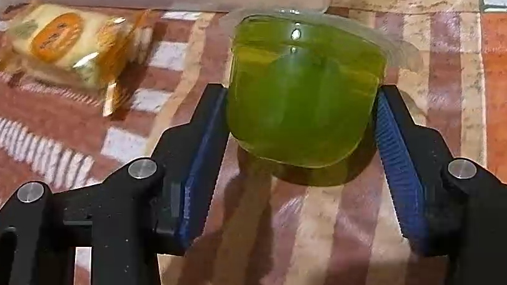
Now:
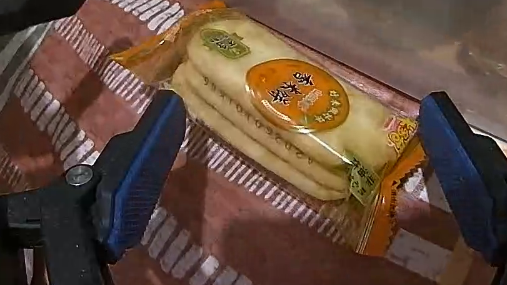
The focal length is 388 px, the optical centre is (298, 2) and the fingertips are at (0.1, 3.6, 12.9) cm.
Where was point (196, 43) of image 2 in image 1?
[14, 36]
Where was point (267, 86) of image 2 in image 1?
[40, 41]
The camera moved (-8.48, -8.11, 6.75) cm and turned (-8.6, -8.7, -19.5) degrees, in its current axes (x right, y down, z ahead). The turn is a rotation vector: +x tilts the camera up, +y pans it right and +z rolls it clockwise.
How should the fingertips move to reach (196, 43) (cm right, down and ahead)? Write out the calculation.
Match in image 1: (14, 36)
Lens distortion: too large to triangulate
Depth ≈ 12.5 cm
Right of the camera = (x − centre x) × depth / focal length = (196 − 298) × 12.5 / 388 = -3.3 cm
Down from the camera = (y − centre y) × depth / focal length = (43 − 2) × 12.5 / 388 = 1.3 cm
Offset = (right, down, depth) − fingertips = (-3.3, 1.3, 12.5) − (0.1, 3.6, 12.9) = (-3.4, -2.3, -0.4) cm
Would closing now pinch that exact spot? no
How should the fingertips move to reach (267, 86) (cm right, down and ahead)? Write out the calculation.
Match in image 1: (40, 41)
Lens distortion: too large to triangulate
Depth ≈ 11.2 cm
Right of the camera = (x − centre x) × depth / focal length = (267 − 298) × 11.2 / 388 = -0.9 cm
Down from the camera = (y − centre y) × depth / focal length = (86 − 2) × 11.2 / 388 = 2.4 cm
Offset = (right, down, depth) − fingertips = (-0.9, 2.4, 11.2) − (0.1, 3.6, 12.9) = (-1.0, -1.2, -1.7) cm
Would closing now pinch that exact spot? maybe
